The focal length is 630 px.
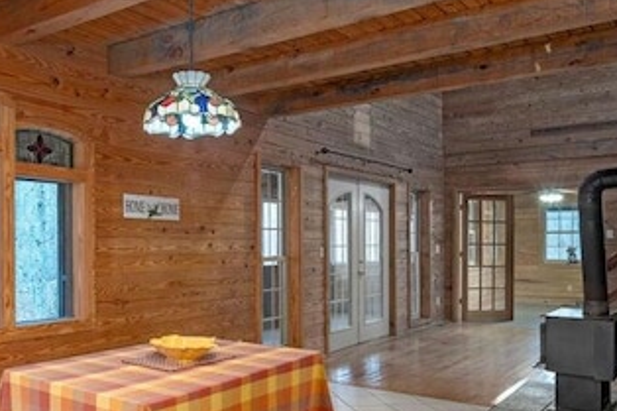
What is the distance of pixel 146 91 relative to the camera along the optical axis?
463 cm

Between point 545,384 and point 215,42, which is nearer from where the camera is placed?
point 215,42

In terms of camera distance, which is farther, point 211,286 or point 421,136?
point 421,136

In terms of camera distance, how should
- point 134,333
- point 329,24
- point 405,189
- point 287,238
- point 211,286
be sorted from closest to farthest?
point 329,24
point 134,333
point 211,286
point 287,238
point 405,189

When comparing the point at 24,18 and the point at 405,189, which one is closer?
the point at 24,18

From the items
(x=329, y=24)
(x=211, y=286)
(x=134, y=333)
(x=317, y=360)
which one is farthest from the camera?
(x=211, y=286)

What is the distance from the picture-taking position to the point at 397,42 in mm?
4252

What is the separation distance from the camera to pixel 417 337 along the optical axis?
844 cm

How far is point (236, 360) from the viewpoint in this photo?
2.75 m

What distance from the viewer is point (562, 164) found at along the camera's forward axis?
31.5ft

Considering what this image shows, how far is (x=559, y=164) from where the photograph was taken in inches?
379

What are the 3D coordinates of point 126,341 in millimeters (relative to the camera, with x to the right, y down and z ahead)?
(-1300, 971, 4285)

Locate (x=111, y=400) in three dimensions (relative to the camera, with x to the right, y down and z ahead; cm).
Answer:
(-67, 67, 202)

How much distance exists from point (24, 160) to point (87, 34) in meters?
0.92

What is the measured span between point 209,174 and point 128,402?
132 inches

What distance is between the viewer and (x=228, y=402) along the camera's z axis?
2.37 meters

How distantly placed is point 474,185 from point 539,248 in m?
2.73

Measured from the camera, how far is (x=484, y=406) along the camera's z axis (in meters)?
5.03

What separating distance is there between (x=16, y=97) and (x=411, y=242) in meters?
6.62

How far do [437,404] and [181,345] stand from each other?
115 inches

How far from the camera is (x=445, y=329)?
924 centimetres

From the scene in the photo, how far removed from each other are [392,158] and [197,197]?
13.6 ft

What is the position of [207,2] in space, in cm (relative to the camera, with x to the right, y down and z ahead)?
(-60, -117, 366)
